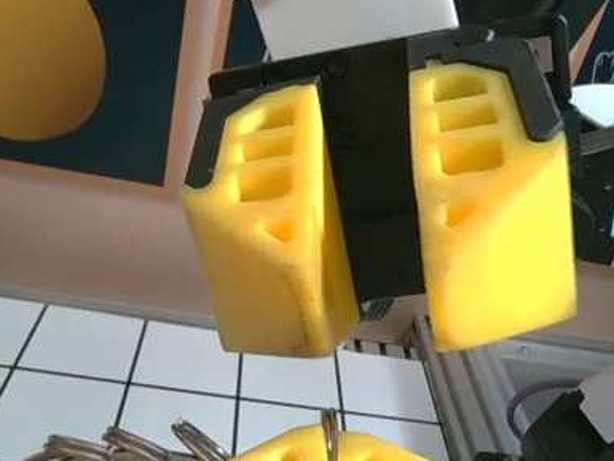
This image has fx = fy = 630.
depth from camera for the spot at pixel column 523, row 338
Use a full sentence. In this image, the depth of the spot at pixel column 523, row 338 is roughly 75.7 centimeters.
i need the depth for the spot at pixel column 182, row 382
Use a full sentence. Measured from the camera, the spot at pixel column 182, row 382 is 59.0 centimeters away.
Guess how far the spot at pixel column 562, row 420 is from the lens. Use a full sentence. From the lens, the spot at pixel column 562, row 420 is about 44.8 centimeters away.
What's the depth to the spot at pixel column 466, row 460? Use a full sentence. The z-distance from the camera to the spot at pixel column 466, row 460 is 57.6 centimeters.
